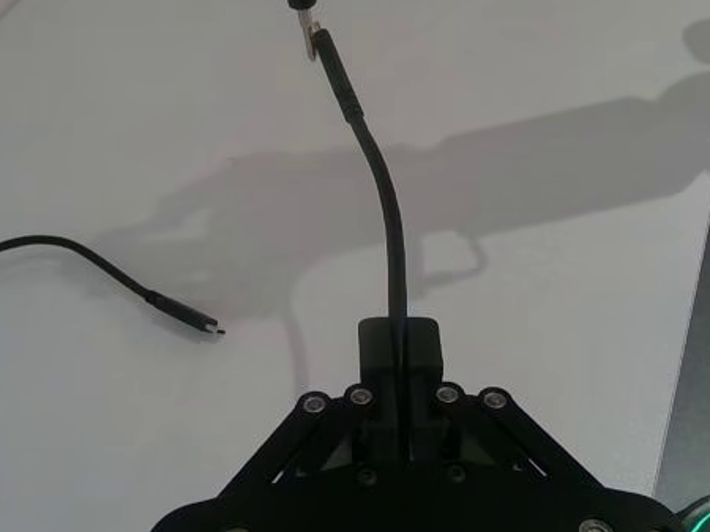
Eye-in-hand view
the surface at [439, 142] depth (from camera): 13.6 inches
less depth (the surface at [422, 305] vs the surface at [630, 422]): the surface at [630, 422]
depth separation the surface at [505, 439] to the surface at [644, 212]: 6.6 inches
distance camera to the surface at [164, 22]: 17.3 inches
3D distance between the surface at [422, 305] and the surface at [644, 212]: 5.0 inches
